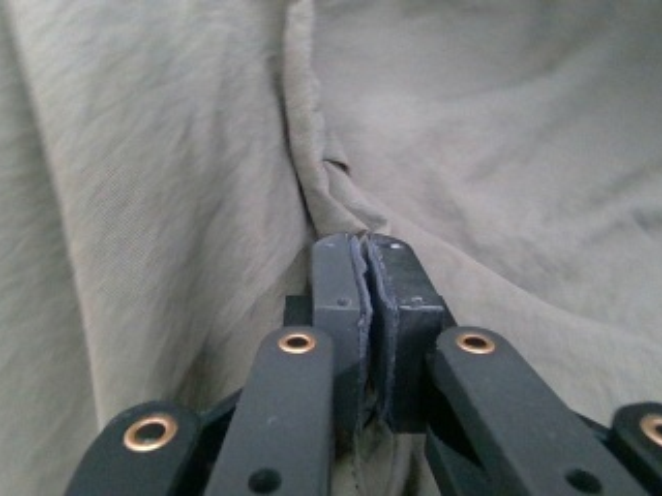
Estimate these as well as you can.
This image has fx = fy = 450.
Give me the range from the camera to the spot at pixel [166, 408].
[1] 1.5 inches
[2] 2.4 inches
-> 2
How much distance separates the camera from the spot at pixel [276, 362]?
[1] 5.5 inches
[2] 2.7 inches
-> 2
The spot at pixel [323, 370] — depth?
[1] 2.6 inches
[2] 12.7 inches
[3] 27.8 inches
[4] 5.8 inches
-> 1
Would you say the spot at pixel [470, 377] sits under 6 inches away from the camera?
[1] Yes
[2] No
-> 1
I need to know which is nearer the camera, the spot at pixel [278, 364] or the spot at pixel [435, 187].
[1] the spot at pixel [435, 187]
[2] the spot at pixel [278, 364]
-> 2
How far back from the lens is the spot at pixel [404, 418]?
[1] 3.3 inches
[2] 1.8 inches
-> 1
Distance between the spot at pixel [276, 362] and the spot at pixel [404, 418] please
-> 1.2 inches.
